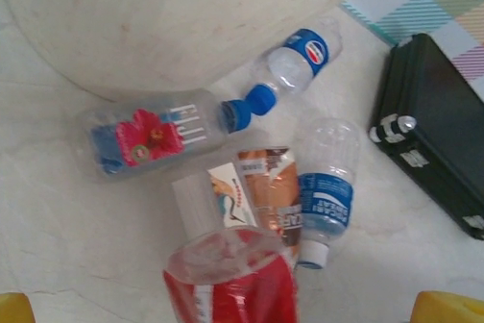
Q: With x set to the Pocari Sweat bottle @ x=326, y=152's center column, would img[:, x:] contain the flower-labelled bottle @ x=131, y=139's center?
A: No.
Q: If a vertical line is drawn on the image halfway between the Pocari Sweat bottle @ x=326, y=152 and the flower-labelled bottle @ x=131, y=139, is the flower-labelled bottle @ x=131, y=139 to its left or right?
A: Left.
